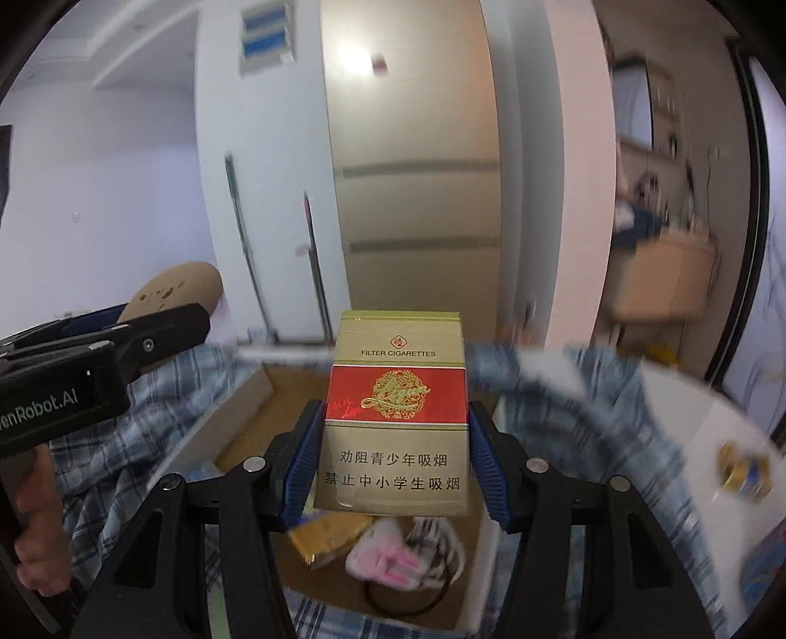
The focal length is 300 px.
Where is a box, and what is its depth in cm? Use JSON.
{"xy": [394, 453], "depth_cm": 10.1}
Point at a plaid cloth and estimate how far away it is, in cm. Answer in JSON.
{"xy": [579, 411], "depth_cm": 20.1}
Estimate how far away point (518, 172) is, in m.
1.21
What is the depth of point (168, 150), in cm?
199.9
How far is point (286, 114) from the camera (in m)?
1.13
